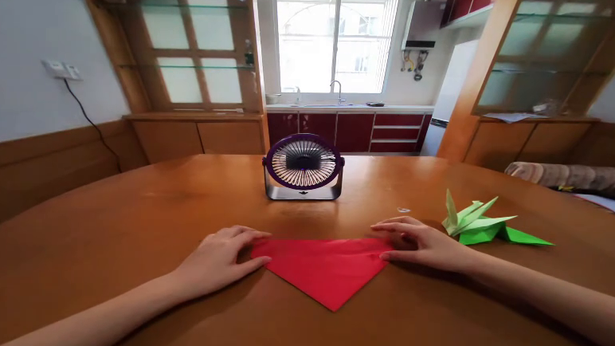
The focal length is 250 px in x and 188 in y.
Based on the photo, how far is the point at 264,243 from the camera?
38.1 cm

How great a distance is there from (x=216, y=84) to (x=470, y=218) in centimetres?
201.5

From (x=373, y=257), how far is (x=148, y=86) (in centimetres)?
221.5

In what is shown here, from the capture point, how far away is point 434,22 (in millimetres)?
3174

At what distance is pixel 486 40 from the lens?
5.862 feet

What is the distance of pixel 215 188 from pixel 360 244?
37.7cm

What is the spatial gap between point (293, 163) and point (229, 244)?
28.2 centimetres

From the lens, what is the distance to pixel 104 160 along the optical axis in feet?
4.905

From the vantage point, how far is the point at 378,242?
376 mm

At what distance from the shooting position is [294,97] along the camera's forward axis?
339.5 cm

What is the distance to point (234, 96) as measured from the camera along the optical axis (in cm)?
197.2

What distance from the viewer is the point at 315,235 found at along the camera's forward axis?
0.434 meters

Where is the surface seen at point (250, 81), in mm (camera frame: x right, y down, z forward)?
(-367, -775, 1796)

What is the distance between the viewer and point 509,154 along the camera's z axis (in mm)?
1911

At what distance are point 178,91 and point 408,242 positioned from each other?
211.5 cm

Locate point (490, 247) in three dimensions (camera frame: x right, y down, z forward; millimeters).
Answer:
(286, 154, 372)

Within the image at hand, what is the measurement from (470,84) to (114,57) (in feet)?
7.527

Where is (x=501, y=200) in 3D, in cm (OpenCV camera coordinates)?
(45.1, 8.7, 57.5)
